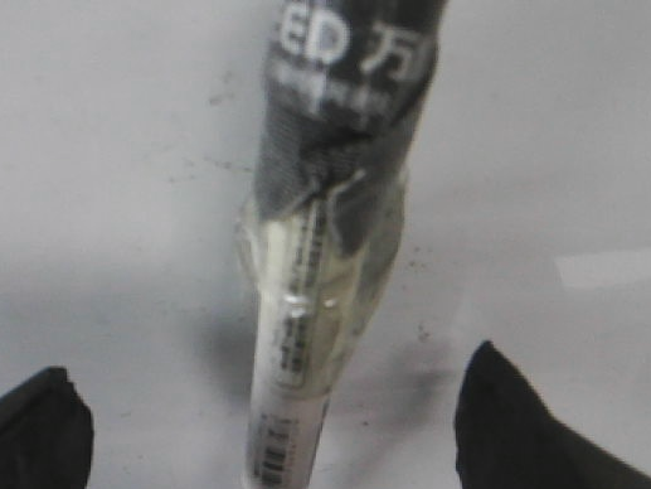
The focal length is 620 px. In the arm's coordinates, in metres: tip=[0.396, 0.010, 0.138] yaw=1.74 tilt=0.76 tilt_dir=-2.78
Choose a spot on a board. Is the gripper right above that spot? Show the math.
Board: pixel (59, 163)
Going straight down, the gripper lands at: (271, 454)
Gap right in the image ≈ -0.034 m
Gap up in the image ≈ 0.046 m
Image right, in the arm's axes = (cos(yaw), sin(yaw)) = (cos(1.74), sin(1.74)) = (-0.168, 0.986)
Image up, in the arm's axes = (-sin(yaw), cos(yaw)) = (-0.986, -0.168)
Move = gap right × image right + gap up × image up = -0.034 × (-0.168, 0.986) + 0.046 × (-0.986, -0.168) = (-0.040, -0.041) m
Target = tip + move = (0.396, 0.010) + (-0.040, -0.041) = (0.356, -0.031) m
Length of the move = √((-0.040)² + (-0.041)²) = 0.057 m
Lined up (within 0.02 m)? 0.057 ≥ 0.02, so no
